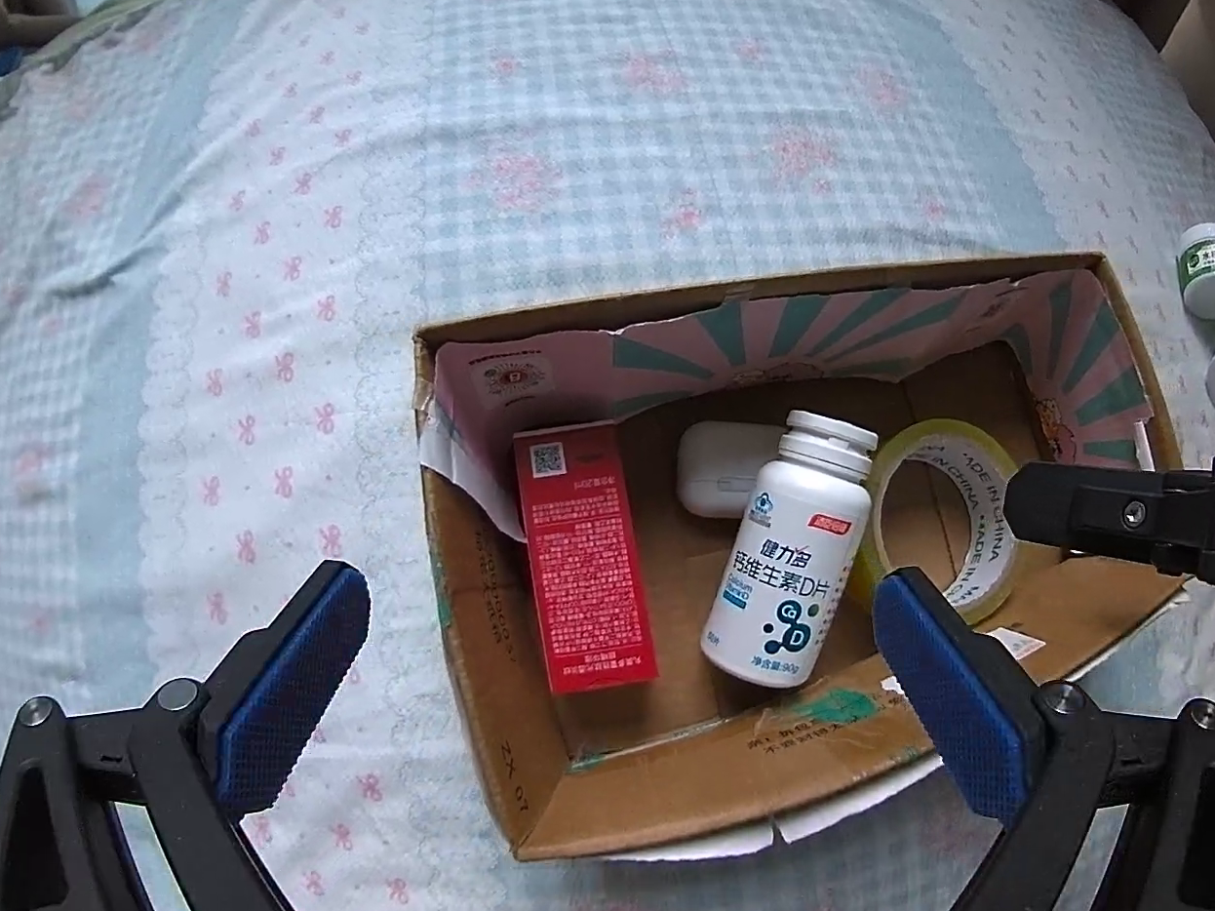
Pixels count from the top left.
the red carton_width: 4cm
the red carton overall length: 10cm
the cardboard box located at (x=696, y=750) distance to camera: 20cm
